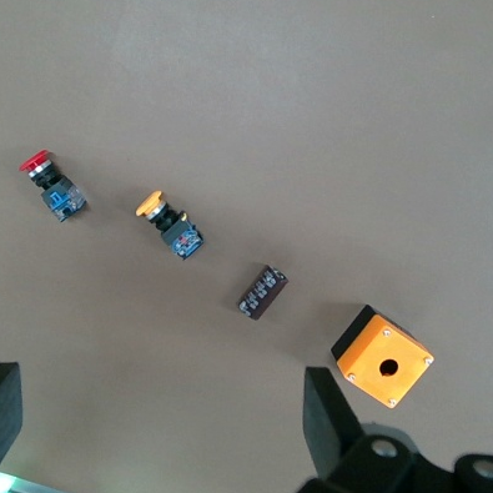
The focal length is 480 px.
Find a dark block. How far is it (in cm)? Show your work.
Pixel: (261, 291)
Edge pixels: (246, 314), (278, 271)
Apparent size = √((278 − 246)² + (314 − 271)²) = 54 px
Physical size ≈ 6.4 cm
Depth = focal length × physical size / apparent size = 480 × 6.4 / 54 = 56.9 cm
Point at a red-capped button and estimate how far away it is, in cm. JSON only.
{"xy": [54, 186], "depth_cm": 53.8}
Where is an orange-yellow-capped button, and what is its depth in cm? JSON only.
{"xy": [170, 222], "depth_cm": 55.2}
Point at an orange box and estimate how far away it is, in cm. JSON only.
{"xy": [382, 357], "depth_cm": 53.8}
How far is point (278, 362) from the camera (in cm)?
60.8
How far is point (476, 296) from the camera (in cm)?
58.9
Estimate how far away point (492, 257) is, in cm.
58.0
